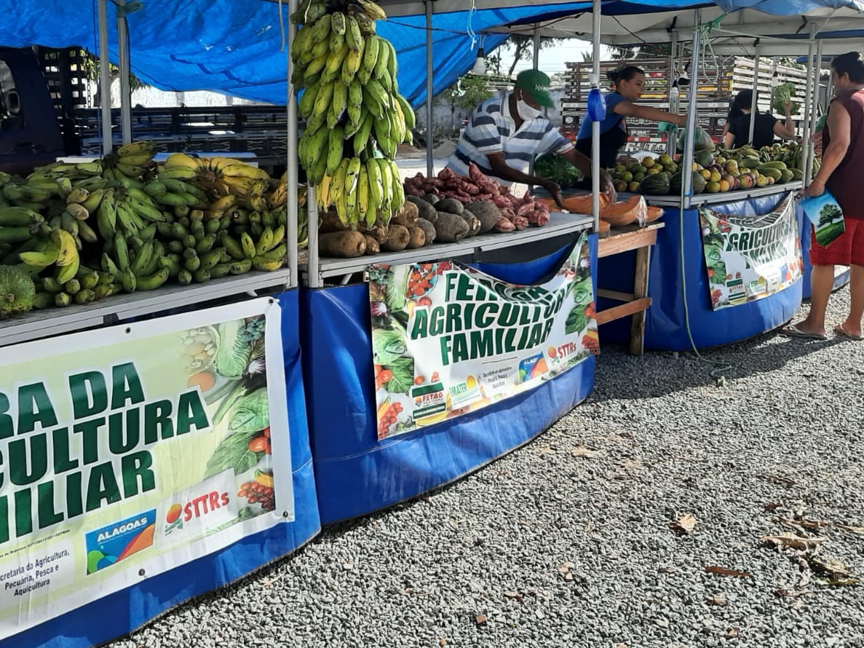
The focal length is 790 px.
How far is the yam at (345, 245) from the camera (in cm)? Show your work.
Opposite edges: (318, 243), (366, 243)
Real size: about 23.7 cm
Size in the image = 366 - 318 = 48 px
Distance from the camera = focal length * real size / size in the image = 790 * 23.7 / 48 = 390.1 cm
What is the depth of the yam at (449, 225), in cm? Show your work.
Opposite edges: (434, 227), (469, 227)
Real size: about 19.6 cm
Size in the image = 469 - 434 = 35 px
Distance from the camera = focal length * real size / size in the image = 790 * 19.6 / 35 = 442.4 cm
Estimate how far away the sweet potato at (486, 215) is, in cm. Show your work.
Opposite edges: (476, 200), (492, 230)
Real size: about 20.8 cm
Size in the image = sqrt((492 - 476)^2 + (230 - 200)^2) = 34 px
Distance from the camera = focal length * real size / size in the image = 790 * 20.8 / 34 = 483.3 cm
